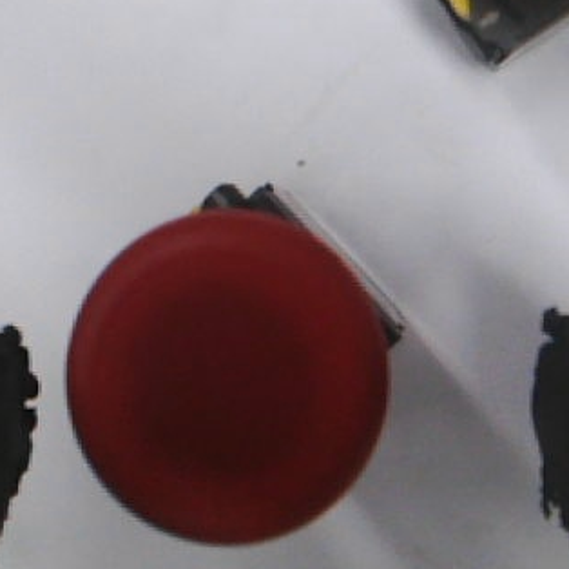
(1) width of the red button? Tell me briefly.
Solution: The real-world width of the red button is close to 3.8 centimetres.
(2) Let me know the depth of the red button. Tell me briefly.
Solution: The red button lies at roughly 10.3 centimetres from the camera.
